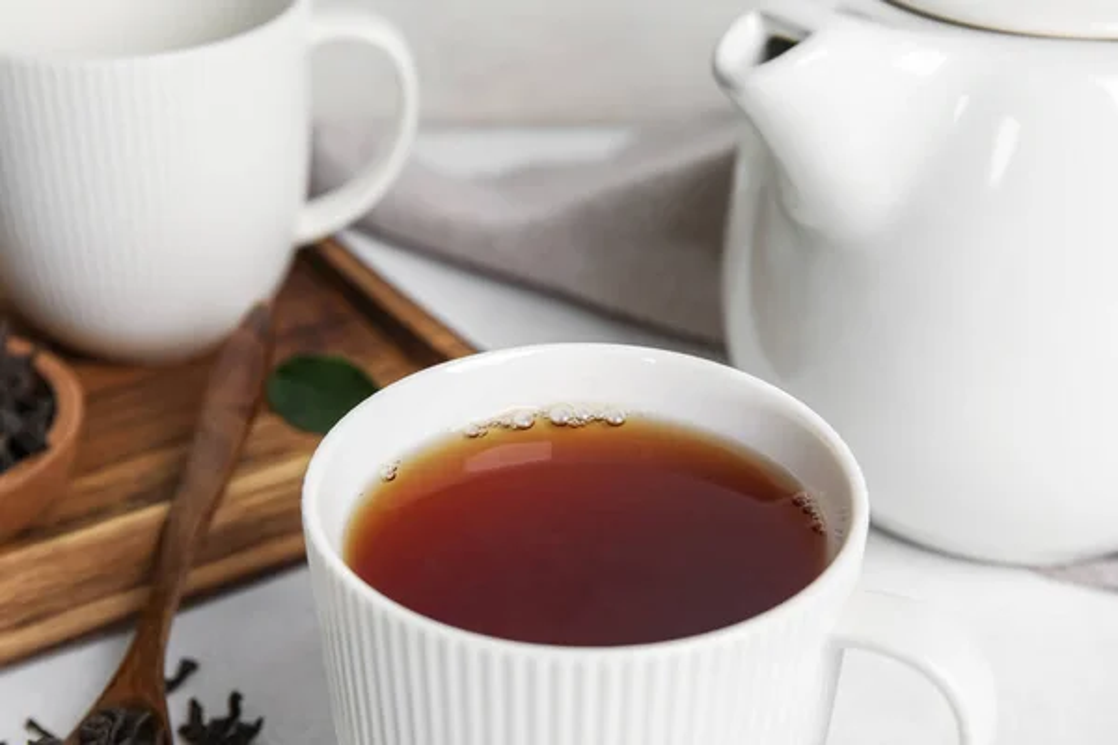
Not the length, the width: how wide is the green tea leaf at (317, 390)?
0.022 m.
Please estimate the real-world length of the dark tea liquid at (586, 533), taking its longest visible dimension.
0.073 m.
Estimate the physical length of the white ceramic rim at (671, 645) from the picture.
0.081 m.
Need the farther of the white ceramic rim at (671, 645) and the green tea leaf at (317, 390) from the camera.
The green tea leaf.
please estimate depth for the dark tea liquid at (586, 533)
0.328 m.
